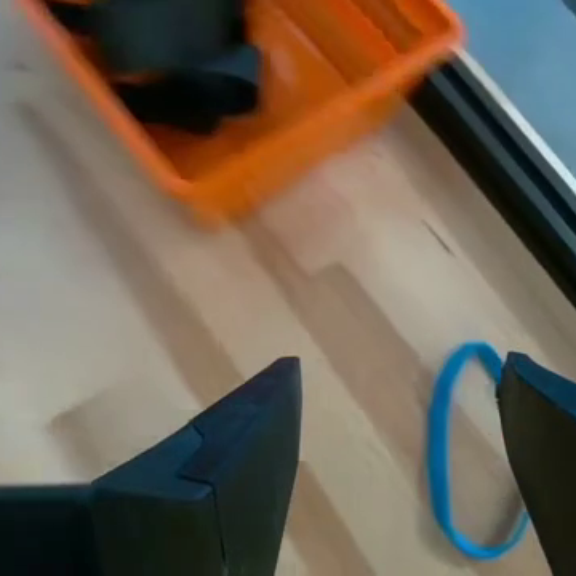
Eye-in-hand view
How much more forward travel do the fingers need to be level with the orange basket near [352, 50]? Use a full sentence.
Along the tool axis, the orange basket near [352, 50] sits beyond the tool tip by 13.4 centimeters.
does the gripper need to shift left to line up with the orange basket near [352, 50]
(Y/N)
Y.
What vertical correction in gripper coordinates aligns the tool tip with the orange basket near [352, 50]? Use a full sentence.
In the gripper's own frame, the vertical correction needed to align with the orange basket near [352, 50] is 7.2 centimeters up.
